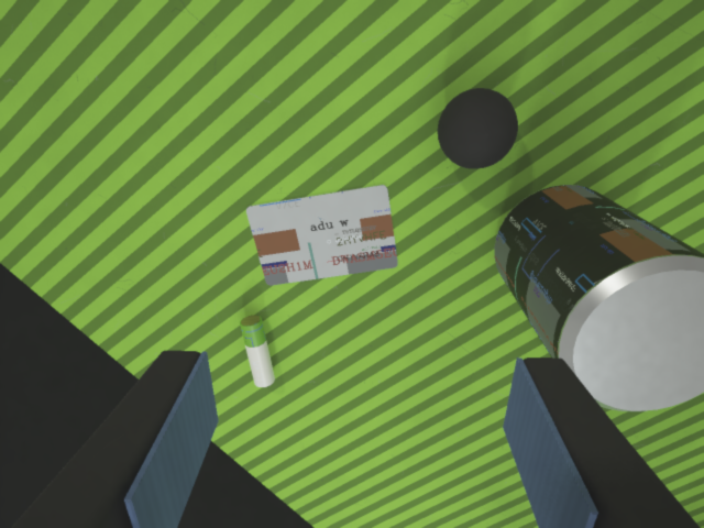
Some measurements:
Q1. How far does the card at (x=325, y=235) lie from the point of view of this shot (millimetres)?
A1. 280 millimetres

Q2. How far does the camera sit from the surface at (x=405, y=138) (millimetres)?
A2. 255 millimetres

Q3. Compare the depth of the surface at (x=24, y=12) and the can at (x=607, y=296); which is closer to the camera?
A3. the can at (x=607, y=296)

Q4. What's the depth to the ball at (x=477, y=128) (millimetres)?
A4. 214 millimetres

Q5. Find the depth of the battery at (x=257, y=350). Report lengths in millimetres.
A5. 301 millimetres

Q6. If you measured from the camera, would the surface at (x=296, y=301) or the surface at (x=612, y=311) be closer?
A6. the surface at (x=612, y=311)

Q7. Depth estimate for the surface at (x=175, y=156), please. Report lengths in millimetres.
A7. 263 millimetres

